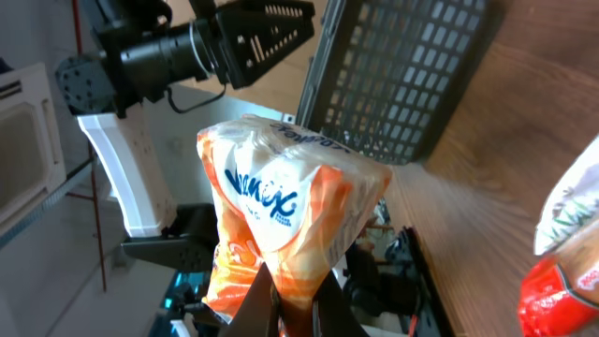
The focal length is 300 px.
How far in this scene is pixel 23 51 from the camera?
2.689 metres

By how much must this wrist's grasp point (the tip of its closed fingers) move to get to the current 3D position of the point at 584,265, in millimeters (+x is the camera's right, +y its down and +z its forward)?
(233, 45, 149)

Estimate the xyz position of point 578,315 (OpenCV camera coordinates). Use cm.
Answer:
(23.5, 12.4, 25.1)

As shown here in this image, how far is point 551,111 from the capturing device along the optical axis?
374 mm

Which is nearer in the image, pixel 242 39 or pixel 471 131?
pixel 242 39

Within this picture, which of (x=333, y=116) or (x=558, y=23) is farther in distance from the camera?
(x=333, y=116)

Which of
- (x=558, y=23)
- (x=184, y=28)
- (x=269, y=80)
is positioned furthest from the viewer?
(x=269, y=80)

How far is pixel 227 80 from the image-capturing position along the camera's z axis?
0.956 ft

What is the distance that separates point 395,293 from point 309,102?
1.188ft

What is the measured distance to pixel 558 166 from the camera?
34.7 centimetres

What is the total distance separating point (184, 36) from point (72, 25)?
371.3 cm

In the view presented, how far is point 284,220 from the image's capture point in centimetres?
7.1

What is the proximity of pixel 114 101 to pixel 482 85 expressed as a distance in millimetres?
555

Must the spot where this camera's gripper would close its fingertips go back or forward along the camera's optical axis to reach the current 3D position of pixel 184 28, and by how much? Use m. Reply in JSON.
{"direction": "forward", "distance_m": 0.201}

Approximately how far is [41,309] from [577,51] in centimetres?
457.2

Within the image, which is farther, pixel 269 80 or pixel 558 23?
pixel 269 80

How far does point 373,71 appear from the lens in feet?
1.736

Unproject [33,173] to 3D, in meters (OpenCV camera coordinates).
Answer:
(-1.617, 0.040, 1.844)

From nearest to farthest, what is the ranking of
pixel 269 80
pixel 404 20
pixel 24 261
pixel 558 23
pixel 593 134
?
pixel 593 134
pixel 558 23
pixel 404 20
pixel 269 80
pixel 24 261

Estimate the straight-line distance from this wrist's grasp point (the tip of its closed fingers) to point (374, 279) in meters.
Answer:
0.427

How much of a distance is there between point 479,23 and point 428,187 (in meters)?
0.301

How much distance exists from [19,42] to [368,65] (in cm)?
344.4

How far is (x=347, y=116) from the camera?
0.571 metres

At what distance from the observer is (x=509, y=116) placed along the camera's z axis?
441 mm

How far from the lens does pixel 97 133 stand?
346 mm

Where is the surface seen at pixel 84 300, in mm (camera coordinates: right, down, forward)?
(-2690, 1697, 3814)

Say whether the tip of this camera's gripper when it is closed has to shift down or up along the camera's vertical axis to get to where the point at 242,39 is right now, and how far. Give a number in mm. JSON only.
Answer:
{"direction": "up", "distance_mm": 145}
